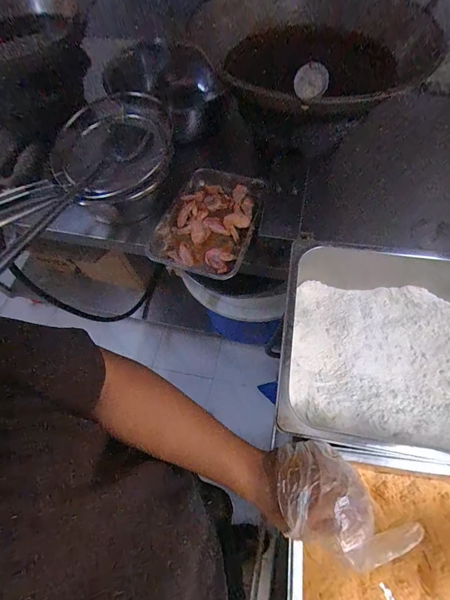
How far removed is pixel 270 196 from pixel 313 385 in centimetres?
41.7

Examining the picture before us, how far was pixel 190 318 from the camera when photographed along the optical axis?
4.491 feet

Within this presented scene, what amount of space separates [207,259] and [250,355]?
0.803 meters

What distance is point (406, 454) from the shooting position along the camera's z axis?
40.1 cm

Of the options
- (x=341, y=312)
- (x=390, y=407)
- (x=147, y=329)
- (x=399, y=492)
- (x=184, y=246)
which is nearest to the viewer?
(x=399, y=492)

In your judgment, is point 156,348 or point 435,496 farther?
point 156,348

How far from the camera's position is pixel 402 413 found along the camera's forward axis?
51.2cm

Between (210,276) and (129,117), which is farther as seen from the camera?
(129,117)

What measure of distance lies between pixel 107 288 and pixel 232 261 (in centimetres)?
85.7

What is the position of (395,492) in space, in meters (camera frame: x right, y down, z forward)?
(0.245, 0.276, 0.436)

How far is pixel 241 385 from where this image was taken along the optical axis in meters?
1.395

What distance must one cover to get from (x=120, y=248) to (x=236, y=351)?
80.2 centimetres

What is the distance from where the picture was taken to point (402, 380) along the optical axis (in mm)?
564

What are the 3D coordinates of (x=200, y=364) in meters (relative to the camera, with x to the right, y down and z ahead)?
(-0.115, 0.301, 1.427)

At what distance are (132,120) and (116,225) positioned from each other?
9.92 inches

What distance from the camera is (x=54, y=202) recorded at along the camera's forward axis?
624mm

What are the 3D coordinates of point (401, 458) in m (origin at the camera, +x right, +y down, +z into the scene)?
(0.231, 0.208, 0.397)

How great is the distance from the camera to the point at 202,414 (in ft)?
1.325

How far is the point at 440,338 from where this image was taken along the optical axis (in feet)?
1.857

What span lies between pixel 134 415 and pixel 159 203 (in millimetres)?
506

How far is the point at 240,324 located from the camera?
1344mm

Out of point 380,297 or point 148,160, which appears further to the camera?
point 148,160

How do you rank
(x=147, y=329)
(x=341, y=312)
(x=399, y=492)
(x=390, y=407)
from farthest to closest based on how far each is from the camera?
1. (x=147, y=329)
2. (x=341, y=312)
3. (x=390, y=407)
4. (x=399, y=492)
